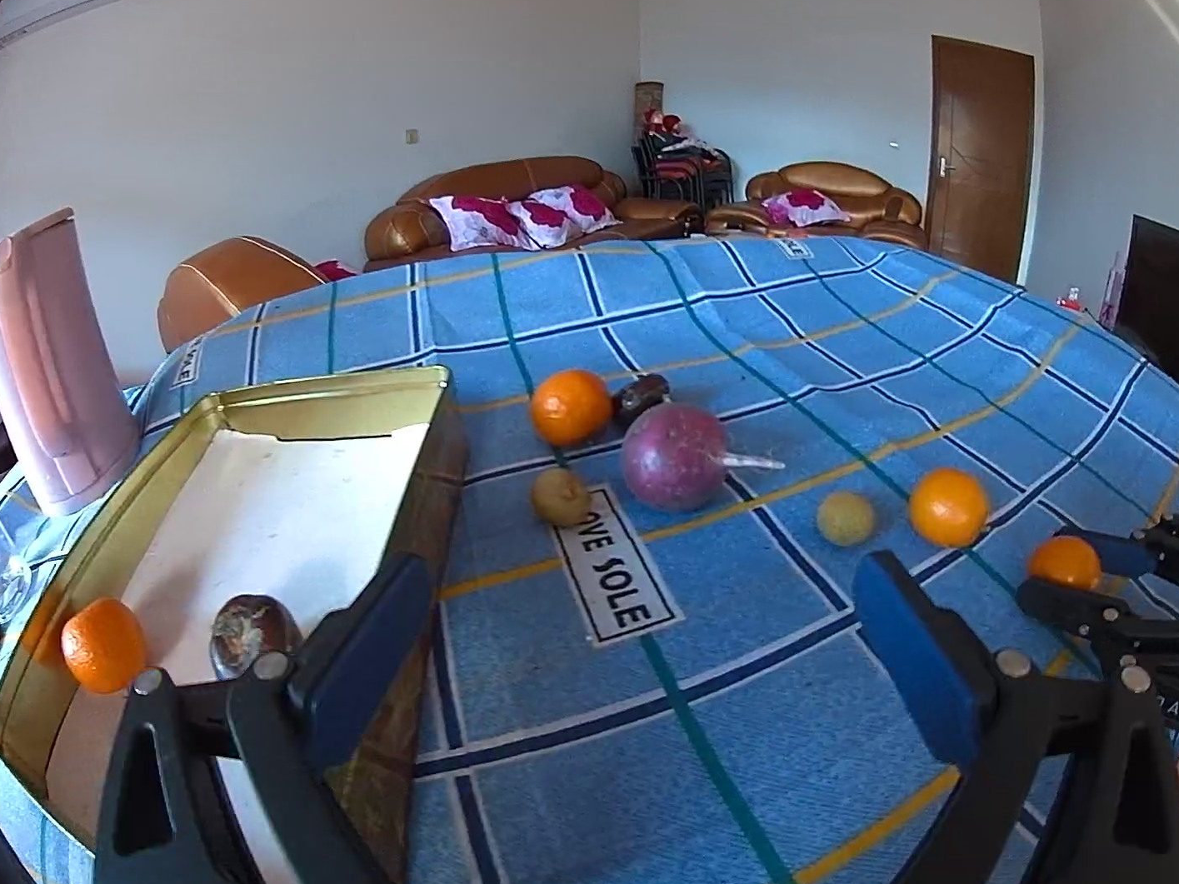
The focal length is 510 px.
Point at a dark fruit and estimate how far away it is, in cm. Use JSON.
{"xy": [653, 384], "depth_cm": 30.0}
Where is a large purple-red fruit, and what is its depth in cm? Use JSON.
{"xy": [671, 456], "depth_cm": 22.2}
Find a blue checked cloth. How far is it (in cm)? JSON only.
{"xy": [727, 764], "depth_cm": 13.2}
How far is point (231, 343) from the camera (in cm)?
34.3
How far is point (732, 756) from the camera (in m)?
0.14
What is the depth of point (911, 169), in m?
3.36
